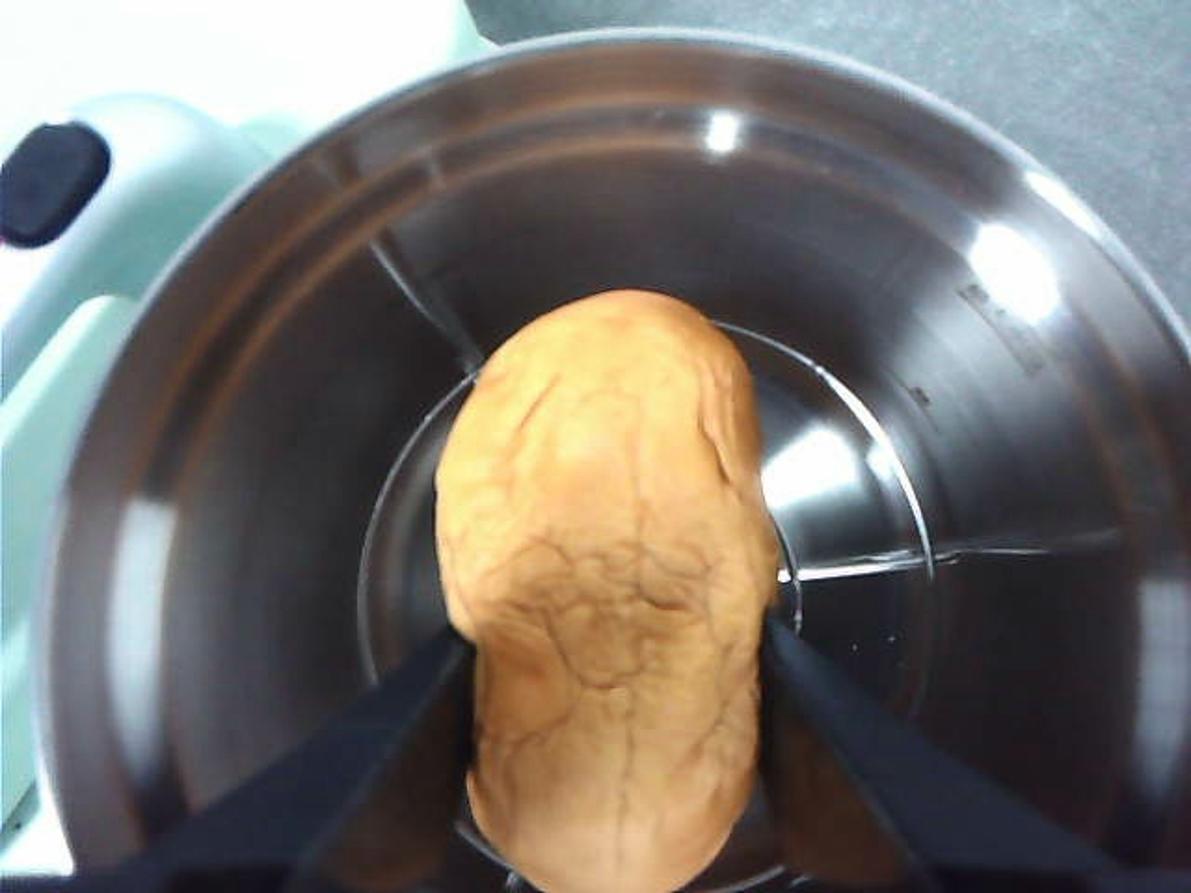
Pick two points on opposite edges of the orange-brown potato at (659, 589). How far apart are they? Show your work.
Real span ≈ 4.4 cm
Endpoints: (449, 617), (777, 574)
Span in pixels = √((777 − 449)² + (617 − 574)²) = 331 px
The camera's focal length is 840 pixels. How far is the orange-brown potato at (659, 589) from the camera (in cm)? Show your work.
Distance from the camera = focal length × real span ÷ span in pixels = 840 × 4.4 ÷ 331 = 11.2 cm
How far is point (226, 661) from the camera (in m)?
0.136
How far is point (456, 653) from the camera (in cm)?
10.7
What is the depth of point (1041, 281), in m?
0.113
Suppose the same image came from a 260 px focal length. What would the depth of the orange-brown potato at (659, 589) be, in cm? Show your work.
Distance from the camera = focal length × real span ÷ span in pixels = 260 × 4.4 ÷ 331 = 3.5 cm
